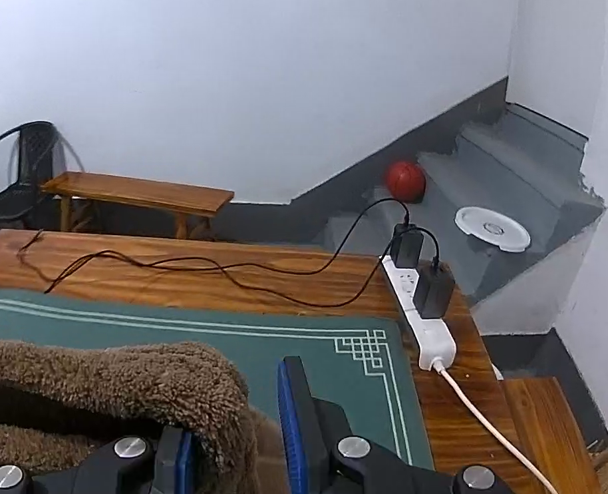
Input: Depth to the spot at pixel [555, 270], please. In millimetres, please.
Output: 1275 mm
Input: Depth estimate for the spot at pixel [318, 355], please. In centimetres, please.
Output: 52.3 cm
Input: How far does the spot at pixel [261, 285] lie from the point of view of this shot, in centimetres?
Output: 65.6 cm
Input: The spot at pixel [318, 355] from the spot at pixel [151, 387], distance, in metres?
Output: 0.453 m
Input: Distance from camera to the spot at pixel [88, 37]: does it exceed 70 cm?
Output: yep
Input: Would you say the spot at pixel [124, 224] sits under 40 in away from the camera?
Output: nope
